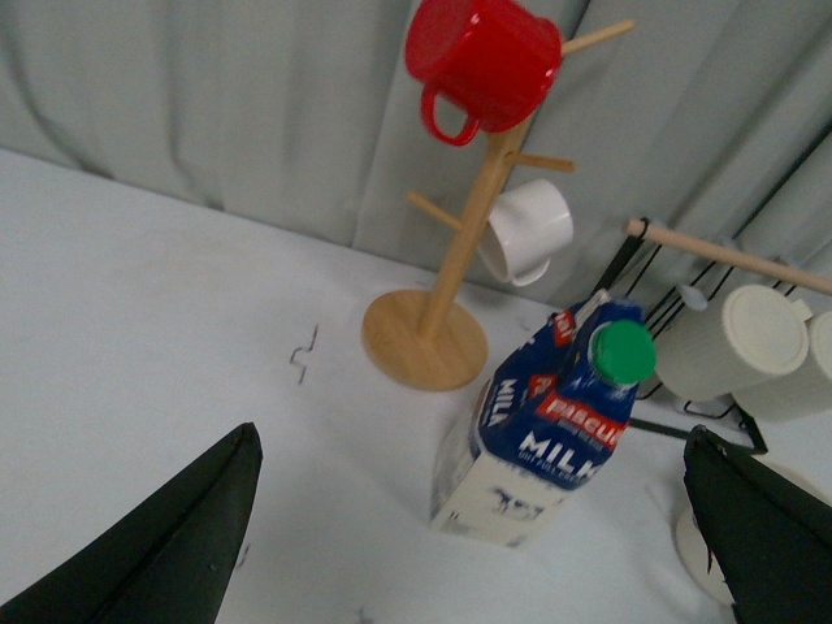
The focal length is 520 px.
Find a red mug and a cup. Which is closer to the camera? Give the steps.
Red mug: pixel (484, 55), depth ≈ 28.4 cm
Cup: pixel (529, 220), depth ≈ 41.8 cm
Depths: 28.4 < 41.8
Answer: red mug
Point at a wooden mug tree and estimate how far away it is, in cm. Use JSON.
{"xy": [423, 338], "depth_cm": 49.7}
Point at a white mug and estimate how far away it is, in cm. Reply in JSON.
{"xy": [801, 393], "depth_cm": 42.8}
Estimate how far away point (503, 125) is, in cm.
32.5
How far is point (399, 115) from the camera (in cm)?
43.7
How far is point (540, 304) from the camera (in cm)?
60.5
